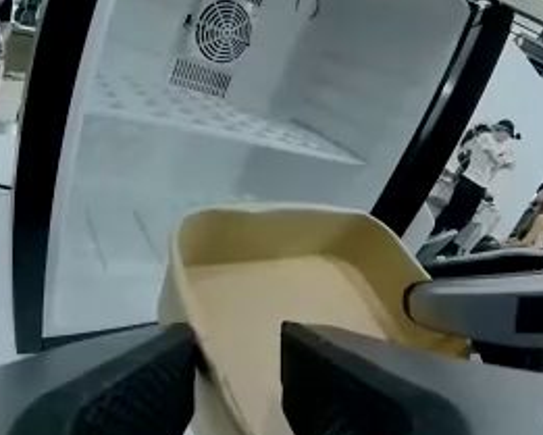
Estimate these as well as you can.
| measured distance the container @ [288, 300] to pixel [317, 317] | 2cm |
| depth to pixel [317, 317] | 18cm |
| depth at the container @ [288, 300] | 18cm |
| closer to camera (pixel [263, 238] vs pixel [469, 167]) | pixel [263, 238] |
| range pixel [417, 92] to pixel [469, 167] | 322cm |
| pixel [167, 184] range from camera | 44cm |
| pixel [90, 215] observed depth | 34cm |
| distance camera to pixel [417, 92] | 36cm |
